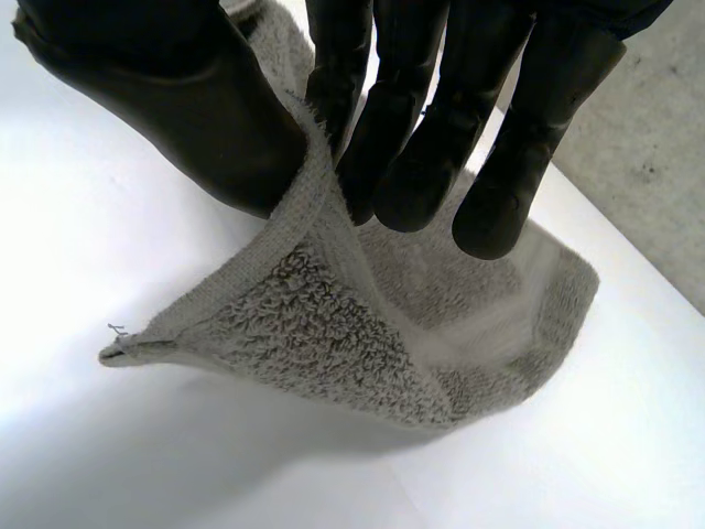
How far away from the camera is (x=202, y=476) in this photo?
0.152 meters

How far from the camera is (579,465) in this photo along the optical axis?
25.3 cm

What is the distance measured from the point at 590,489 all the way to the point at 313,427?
0.580ft

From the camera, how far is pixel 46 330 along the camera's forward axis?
0.517 ft

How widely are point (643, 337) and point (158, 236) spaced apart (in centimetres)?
43.8

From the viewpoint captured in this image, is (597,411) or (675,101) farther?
(675,101)

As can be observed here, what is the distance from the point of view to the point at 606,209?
1.937ft

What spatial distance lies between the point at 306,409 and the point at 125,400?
0.233 ft

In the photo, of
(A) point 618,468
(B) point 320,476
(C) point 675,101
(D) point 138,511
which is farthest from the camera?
(C) point 675,101

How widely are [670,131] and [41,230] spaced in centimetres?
64.3

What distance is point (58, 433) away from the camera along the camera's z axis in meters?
0.141

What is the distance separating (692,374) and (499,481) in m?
0.328

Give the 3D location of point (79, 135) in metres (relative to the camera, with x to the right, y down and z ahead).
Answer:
(-0.134, -0.063, 0.214)

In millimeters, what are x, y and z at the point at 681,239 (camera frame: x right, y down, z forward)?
(422, -27, 545)

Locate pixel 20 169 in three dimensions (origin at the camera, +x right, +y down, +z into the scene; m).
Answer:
(-0.145, -0.041, 0.190)

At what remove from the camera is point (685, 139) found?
1.699 feet

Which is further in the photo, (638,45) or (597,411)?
(638,45)

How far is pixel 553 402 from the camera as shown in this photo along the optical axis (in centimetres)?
27.5

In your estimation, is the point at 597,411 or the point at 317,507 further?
the point at 597,411

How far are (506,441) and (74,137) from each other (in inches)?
10.78

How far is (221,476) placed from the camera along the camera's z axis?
0.509 ft

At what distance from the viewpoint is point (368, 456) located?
0.189m

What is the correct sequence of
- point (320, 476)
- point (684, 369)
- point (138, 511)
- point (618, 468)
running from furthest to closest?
point (684, 369)
point (618, 468)
point (320, 476)
point (138, 511)
